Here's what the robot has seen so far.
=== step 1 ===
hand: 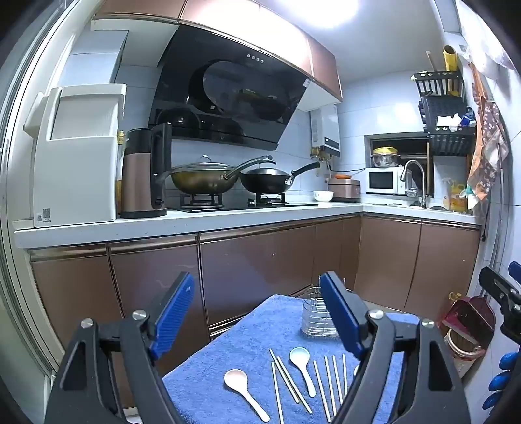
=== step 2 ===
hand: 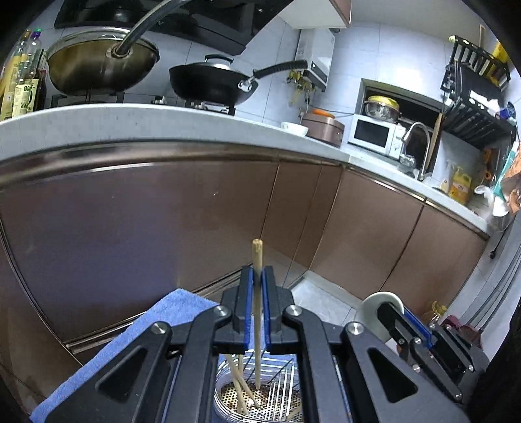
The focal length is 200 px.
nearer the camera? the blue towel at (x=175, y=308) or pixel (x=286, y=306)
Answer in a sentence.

The closer one is pixel (x=286, y=306).

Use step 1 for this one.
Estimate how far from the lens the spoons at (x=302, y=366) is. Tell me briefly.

Close to 0.378 m.

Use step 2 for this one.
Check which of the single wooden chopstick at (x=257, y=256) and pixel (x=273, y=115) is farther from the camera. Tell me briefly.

Looks like pixel (x=273, y=115).

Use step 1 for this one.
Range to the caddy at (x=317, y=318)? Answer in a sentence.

Its depth is about 0.485 m.

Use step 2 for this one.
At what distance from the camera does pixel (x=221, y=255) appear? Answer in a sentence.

Its depth is about 0.459 m.

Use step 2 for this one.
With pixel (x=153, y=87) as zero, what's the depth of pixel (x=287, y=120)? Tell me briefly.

By about 0.734 m.

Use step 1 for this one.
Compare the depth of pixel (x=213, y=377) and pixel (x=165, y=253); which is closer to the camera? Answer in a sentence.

Pixel (x=213, y=377) is nearer the lens.

